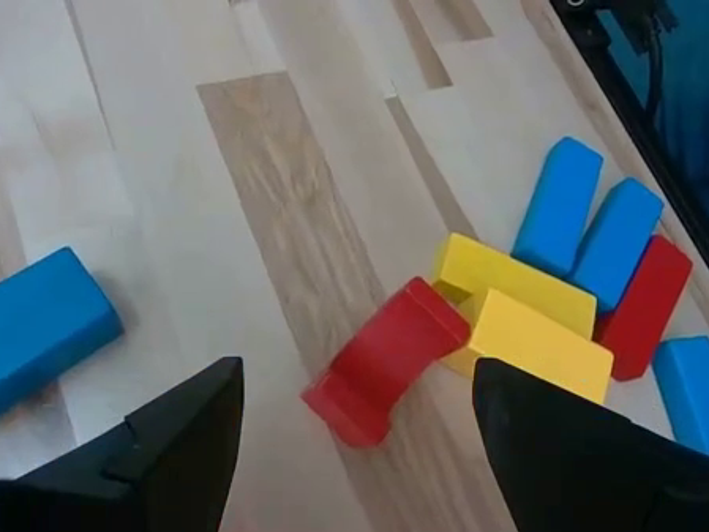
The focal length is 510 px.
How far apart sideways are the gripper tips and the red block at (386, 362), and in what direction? 19mm to the right
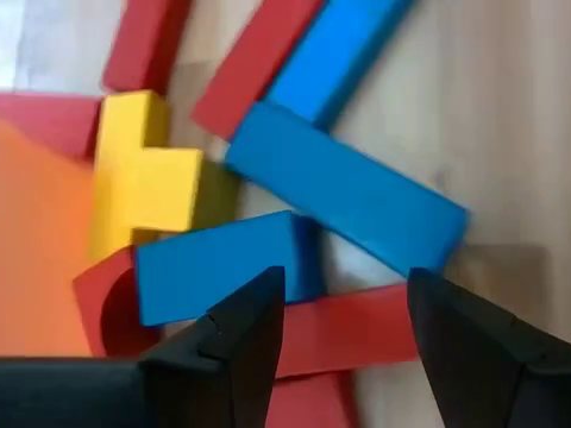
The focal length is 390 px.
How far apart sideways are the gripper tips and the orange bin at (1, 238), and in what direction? 119mm to the left
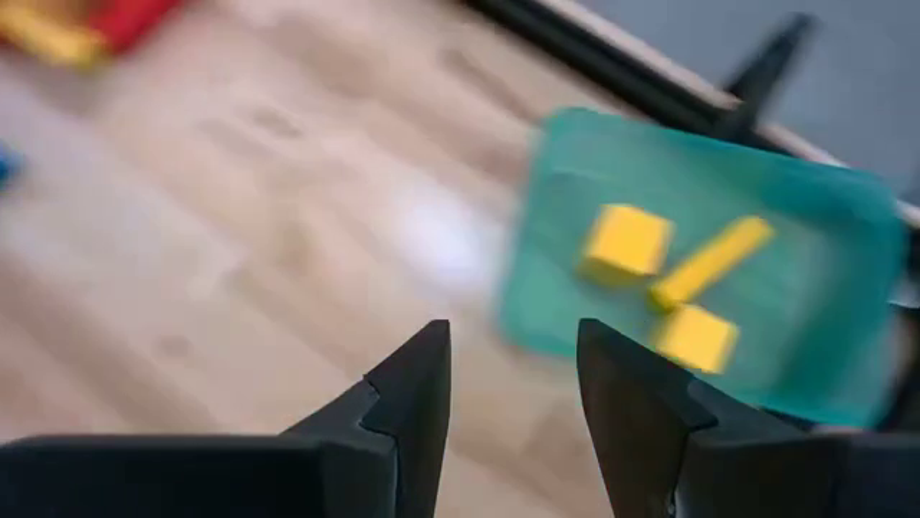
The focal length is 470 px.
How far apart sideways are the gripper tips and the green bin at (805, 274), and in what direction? 201mm to the right
